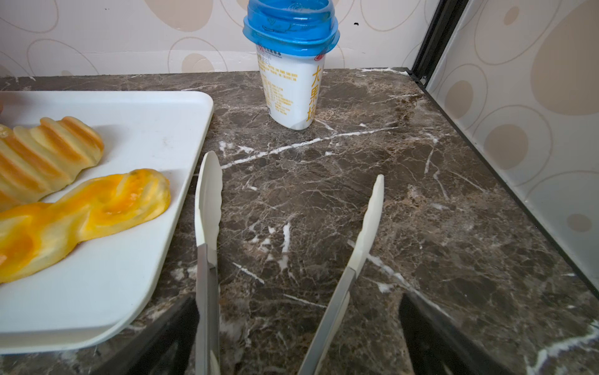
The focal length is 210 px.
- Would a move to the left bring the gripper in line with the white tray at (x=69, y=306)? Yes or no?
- yes
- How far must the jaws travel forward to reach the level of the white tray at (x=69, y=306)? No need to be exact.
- about 3 centimeters
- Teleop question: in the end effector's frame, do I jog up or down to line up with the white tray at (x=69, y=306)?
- down
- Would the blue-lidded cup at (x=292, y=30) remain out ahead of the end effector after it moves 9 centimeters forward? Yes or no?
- yes
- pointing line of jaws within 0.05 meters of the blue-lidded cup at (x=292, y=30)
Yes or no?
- no
